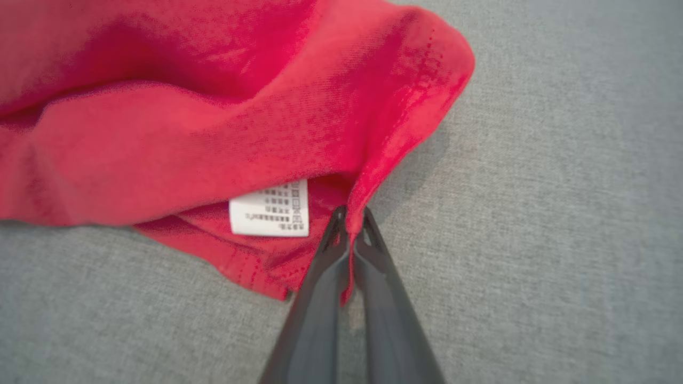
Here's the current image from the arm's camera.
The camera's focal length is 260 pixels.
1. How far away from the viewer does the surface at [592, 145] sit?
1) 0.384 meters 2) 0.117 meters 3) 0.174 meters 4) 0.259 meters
2) 0.117 meters
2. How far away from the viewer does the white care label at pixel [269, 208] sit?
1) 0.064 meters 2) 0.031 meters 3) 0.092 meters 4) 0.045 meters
3) 0.092 meters
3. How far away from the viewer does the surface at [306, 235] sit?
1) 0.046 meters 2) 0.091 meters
2) 0.091 meters
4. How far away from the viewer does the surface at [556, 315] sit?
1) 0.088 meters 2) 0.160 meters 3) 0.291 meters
1) 0.088 meters
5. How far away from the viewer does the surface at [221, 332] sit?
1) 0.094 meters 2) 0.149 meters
1) 0.094 meters
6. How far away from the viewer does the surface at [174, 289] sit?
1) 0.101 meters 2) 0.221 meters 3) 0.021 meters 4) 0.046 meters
1) 0.101 meters
